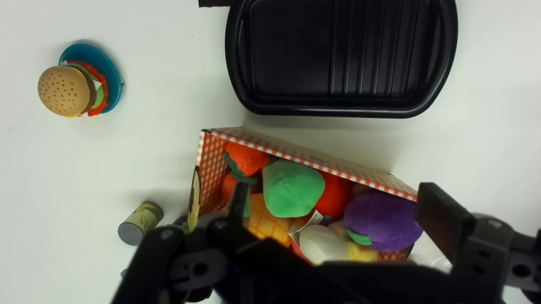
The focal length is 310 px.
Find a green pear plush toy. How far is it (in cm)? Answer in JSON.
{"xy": [292, 189], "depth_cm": 32.0}
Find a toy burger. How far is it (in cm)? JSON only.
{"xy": [65, 90], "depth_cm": 39.4}
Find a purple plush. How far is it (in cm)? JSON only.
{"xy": [382, 221], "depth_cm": 32.8}
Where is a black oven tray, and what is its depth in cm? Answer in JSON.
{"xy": [334, 110], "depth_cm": 38.4}
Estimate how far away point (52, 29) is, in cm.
42.9
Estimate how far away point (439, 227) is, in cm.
13.6
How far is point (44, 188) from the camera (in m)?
0.548
